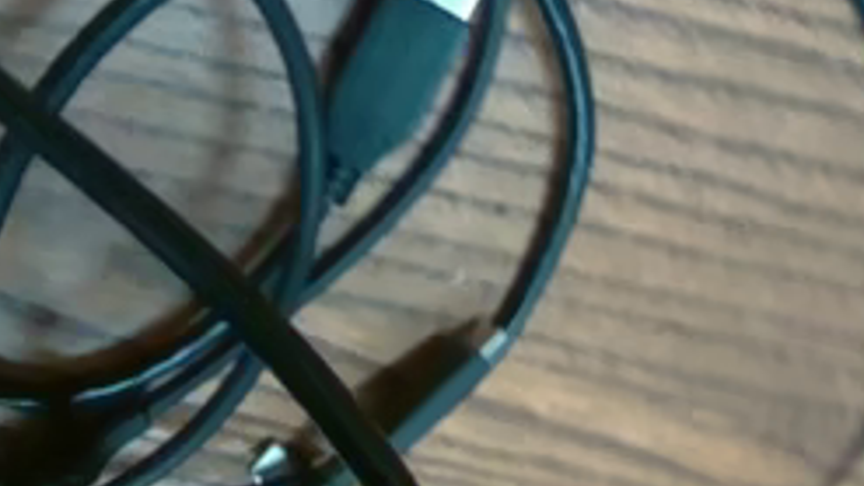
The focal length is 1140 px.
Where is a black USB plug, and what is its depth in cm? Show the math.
Location: (407, 47)
Edge pixels: (355, 44), (439, 86)
Apparent span = sqrt((439 - 355)^2 + (86 - 44)^2) = 94 px
True span: about 1.5 cm
Depth = focal length * true span / apparent span = 1140 * 1.5 / 94 = 18.2 cm
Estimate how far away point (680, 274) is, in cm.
21.8
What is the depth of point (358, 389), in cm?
20.8
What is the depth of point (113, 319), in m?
0.192
